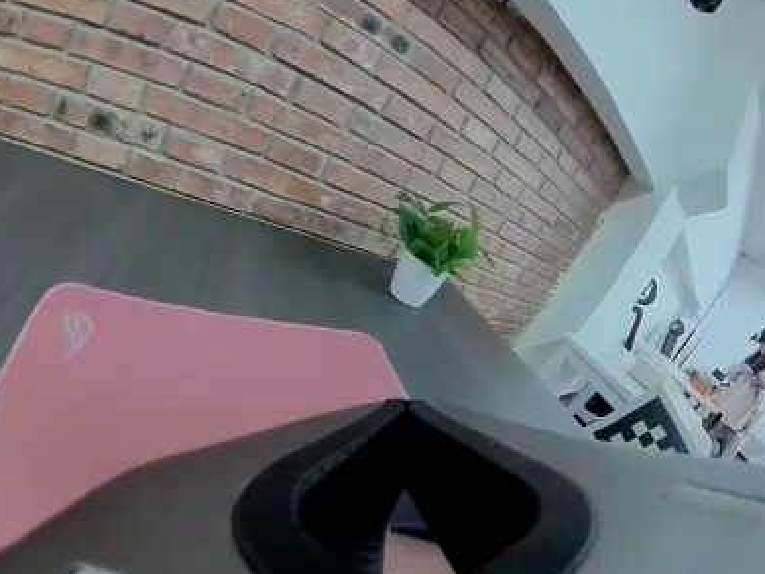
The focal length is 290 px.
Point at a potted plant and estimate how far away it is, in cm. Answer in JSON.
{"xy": [441, 250], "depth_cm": 56.3}
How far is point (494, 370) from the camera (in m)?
0.518
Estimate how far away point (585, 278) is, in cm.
110.8
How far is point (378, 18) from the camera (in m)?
0.469
